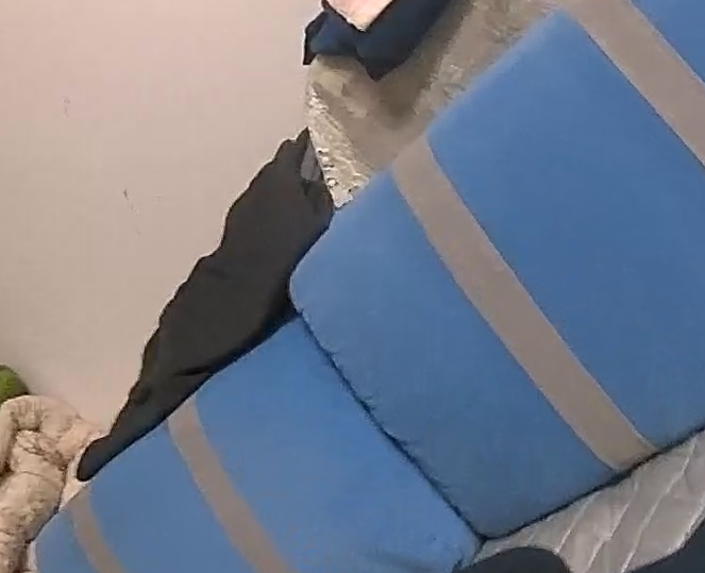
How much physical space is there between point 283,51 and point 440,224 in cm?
41.6

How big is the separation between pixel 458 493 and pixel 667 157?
1.123 feet

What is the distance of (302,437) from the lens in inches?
29.23

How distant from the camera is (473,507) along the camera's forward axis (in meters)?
0.684

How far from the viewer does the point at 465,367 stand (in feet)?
2.101

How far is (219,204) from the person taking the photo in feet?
3.428

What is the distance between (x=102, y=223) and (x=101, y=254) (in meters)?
0.050

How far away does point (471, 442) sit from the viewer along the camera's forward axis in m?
0.655

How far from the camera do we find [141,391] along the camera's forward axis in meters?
0.886

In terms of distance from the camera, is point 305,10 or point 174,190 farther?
point 174,190

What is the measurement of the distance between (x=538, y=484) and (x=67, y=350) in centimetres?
85.2

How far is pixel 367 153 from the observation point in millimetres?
759

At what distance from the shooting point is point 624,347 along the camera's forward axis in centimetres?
57.3

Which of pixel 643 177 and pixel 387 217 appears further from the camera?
pixel 387 217

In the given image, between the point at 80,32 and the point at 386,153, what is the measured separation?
1.681 feet

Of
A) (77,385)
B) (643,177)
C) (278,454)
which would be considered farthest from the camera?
(77,385)

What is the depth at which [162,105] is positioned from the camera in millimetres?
1004

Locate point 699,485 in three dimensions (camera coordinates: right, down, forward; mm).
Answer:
(257, 142, 537)

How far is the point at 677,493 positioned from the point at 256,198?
530 millimetres

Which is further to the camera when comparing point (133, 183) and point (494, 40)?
point (133, 183)

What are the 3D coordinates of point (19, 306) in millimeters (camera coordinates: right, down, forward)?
(-538, 13, 1208)

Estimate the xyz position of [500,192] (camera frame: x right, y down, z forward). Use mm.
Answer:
(111, -73, 599)

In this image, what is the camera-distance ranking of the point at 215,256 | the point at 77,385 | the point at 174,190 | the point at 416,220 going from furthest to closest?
the point at 77,385
the point at 174,190
the point at 215,256
the point at 416,220
